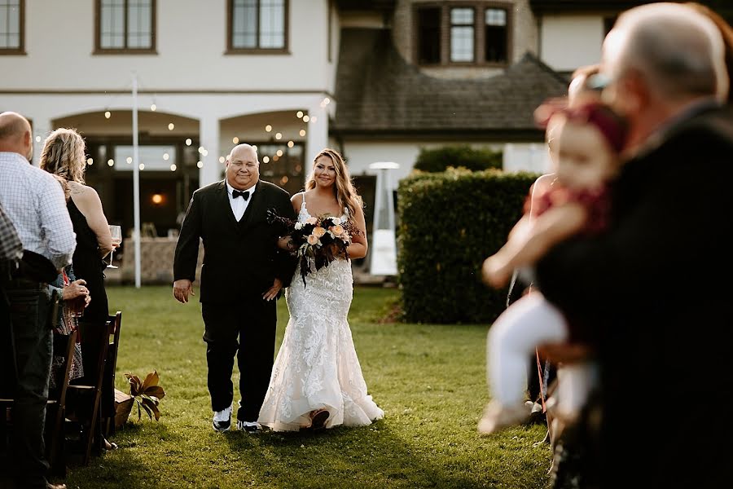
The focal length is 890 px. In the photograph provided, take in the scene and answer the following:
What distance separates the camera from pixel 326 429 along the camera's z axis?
7.16 meters

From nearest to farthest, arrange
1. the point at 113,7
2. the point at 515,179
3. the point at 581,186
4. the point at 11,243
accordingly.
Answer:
the point at 581,186
the point at 11,243
the point at 515,179
the point at 113,7

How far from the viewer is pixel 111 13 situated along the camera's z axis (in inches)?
926

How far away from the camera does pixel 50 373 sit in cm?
516

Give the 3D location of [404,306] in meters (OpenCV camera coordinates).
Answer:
(0.63, 1.03, 14.79)

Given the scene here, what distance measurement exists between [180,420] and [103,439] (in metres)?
1.19

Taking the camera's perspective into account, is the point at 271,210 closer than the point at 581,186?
No

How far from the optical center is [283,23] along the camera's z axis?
23.4 metres

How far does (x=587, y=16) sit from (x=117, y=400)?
858 inches

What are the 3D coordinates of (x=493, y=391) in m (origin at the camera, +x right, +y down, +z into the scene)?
(0.37, 0.43, 2.59)

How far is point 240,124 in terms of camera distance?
2489 cm

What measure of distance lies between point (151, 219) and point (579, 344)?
78.7ft

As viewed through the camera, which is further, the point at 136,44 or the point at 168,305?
the point at 136,44

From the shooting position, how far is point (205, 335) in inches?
282

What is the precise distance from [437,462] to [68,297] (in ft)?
9.03

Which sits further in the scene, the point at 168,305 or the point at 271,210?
the point at 168,305

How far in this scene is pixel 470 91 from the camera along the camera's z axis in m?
24.9

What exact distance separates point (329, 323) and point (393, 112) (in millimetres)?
17426

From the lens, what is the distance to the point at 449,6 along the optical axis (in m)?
25.1

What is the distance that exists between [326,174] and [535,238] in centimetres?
523

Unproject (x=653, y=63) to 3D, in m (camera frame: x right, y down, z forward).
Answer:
(0.72, -0.45, 2.22)

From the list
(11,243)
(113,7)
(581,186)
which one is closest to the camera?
(581,186)

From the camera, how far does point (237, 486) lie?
567 cm
